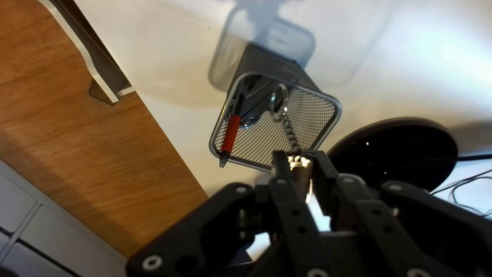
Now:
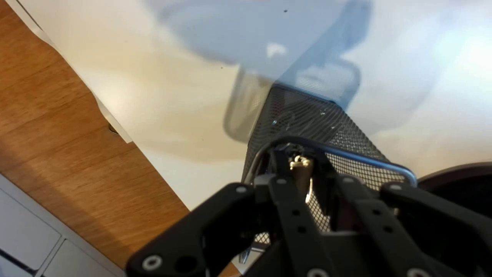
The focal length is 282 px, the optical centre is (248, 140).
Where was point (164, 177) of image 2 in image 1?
[156, 121]
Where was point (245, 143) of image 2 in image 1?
[225, 92]
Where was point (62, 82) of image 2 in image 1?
[39, 44]
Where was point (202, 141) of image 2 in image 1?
[190, 90]
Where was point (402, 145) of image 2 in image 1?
[346, 100]
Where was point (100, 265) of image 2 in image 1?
[76, 231]
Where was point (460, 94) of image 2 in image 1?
[388, 61]
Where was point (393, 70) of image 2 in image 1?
[339, 38]
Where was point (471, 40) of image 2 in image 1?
[395, 19]
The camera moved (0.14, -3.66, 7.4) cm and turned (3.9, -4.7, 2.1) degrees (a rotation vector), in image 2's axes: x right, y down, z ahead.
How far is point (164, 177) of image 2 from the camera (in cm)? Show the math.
Match in image 1: (156, 121)
Lens distortion: small
Without the rotation = (156, 121) rotated by (-3.9, 4.7, -2.1) degrees = (181, 143)
Shift in y = 143 - 177 = -34 px
Pixels from centre = 143 - 140 = 3 px
Depth = (focal length * move down - pixels from centre * move ahead) / shift = (282 * (-3.66) - 3 * 7.4) / (-34) = (-1032.12 - 22.2) / (-34) = -1054.32 / (-34) = 31.0 cm
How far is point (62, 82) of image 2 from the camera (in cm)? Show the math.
Match in image 1: (39, 44)
Lens distortion: small
Without the rotation = (39, 44) rotated by (-3.9, 4.7, -2.1) degrees = (74, 76)
Shift in x = 74 - 62 = 12 px
Pixels from centre = 74 - 248 = -174 px
Depth = (focal length * move right - pixels from centre * move ahead) / shift = (282 * 0.14 - (-174) * 7.4) / 12 = (39.48 - (-1287.6)) / 12 = 1327.08 / 12 = 110.6 cm
